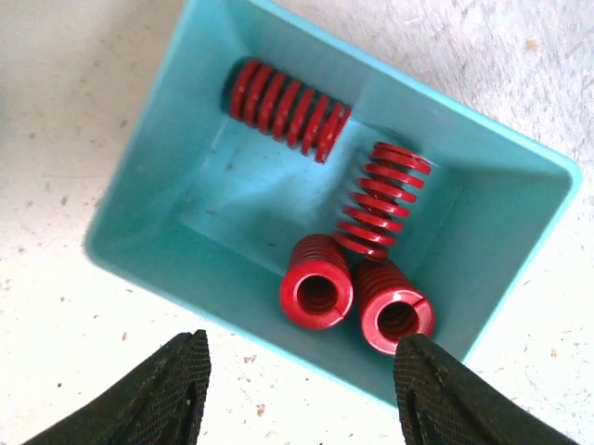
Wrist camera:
Seen from the camera, of the surface at column 194, row 422 and the surface at column 517, row 102 the further one is the surface at column 517, row 102.
The camera's distance to the surface at column 472, row 256 comes out to 150mm.
The direct distance between the surface at column 517, row 102 and the surface at column 261, row 58 works out to 133mm.
By my estimate, the surface at column 261, row 58 is 159mm from the camera.
The surface at column 324, row 349 appears at a camera distance of 143mm.
Measured in 3D, the distance from the surface at column 472, row 256 to the surface at column 194, row 422 is 121mm.
